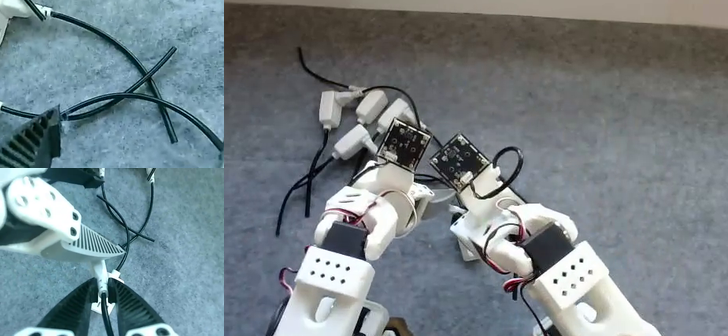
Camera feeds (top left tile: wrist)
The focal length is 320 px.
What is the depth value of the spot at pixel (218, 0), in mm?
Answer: 208 millimeters, roughly.
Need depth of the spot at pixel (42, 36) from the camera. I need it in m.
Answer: 0.209 meters or so.
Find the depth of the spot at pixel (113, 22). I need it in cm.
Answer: I'd estimate 20.8 centimeters.
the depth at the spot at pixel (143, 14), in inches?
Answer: About 8.2 inches from the camera.
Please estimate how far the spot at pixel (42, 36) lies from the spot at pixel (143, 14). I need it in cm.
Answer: Looks like 6.9 centimeters.
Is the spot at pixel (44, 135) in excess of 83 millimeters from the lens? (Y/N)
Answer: Y
